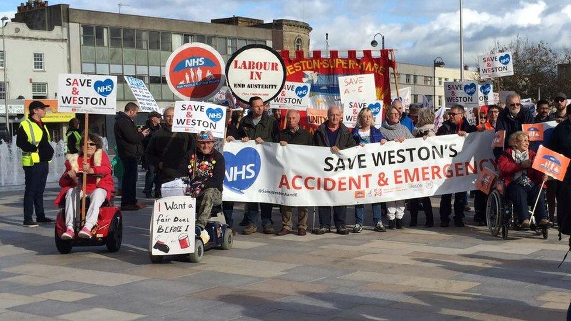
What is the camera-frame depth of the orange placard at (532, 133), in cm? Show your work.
Opposite edges: (522, 130), (544, 130)
Real size parallel to the image plane ≈ 34.2 cm
Size in the image = 544 − 522 = 22 px
Focal length ≈ 770 px
Distance = focal length × real size ÷ size in the image = 770 × 34.2 ÷ 22 = 1197.0 cm
